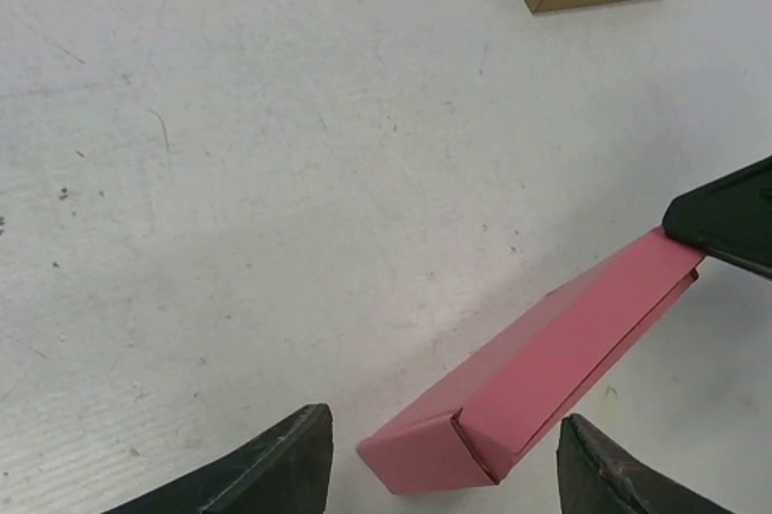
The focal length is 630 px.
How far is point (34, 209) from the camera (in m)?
0.221
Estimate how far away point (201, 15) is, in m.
0.273
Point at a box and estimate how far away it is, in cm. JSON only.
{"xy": [463, 433], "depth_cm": 18.4}
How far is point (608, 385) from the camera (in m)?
0.312
